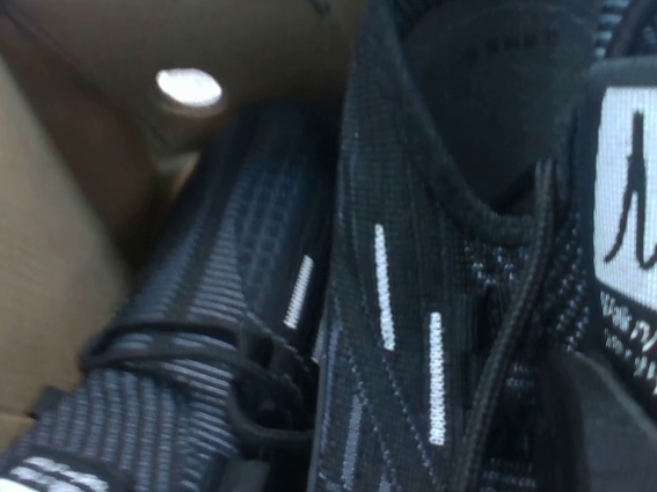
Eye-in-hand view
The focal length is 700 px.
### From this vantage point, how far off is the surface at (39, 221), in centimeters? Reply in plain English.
The range from the camera to the surface at (39, 221) is 23.5 centimetres.

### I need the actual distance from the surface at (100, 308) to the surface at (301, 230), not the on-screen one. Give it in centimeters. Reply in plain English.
The straight-line distance between the surface at (100, 308) and the surface at (301, 230) is 8.8 centimetres.

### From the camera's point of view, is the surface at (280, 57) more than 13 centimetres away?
yes

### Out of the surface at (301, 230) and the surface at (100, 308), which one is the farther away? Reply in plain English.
Measured from the camera, the farther of the surface at (301, 230) and the surface at (100, 308) is the surface at (100, 308).

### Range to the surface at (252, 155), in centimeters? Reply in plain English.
In camera coordinates, the surface at (252, 155) has a depth of 23.3 centimetres.

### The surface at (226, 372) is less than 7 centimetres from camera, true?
no

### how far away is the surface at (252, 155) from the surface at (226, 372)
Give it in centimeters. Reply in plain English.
The 3D distance between the surface at (226, 372) and the surface at (252, 155) comes to 8.0 centimetres.

